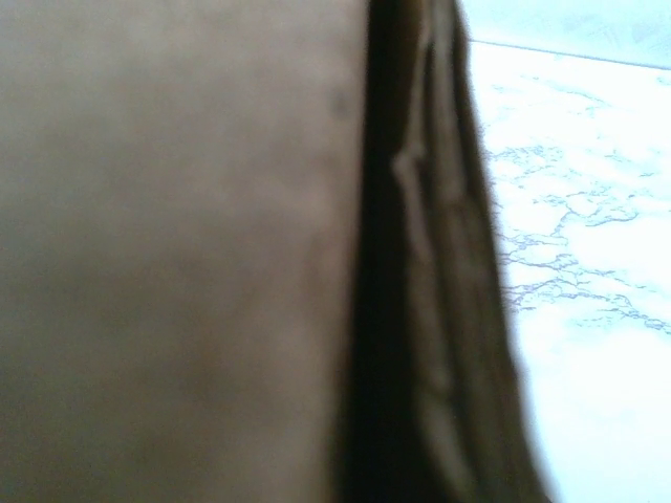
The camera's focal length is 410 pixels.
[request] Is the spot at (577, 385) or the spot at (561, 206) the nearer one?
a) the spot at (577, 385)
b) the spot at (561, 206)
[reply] a) the spot at (577, 385)
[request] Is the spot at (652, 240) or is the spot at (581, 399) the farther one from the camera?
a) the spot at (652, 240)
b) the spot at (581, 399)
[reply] a) the spot at (652, 240)
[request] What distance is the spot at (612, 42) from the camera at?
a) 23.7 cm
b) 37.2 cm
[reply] b) 37.2 cm
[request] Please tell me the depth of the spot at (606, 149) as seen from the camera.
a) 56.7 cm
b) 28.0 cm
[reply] b) 28.0 cm
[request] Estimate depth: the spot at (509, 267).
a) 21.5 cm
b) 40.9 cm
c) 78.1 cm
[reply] a) 21.5 cm
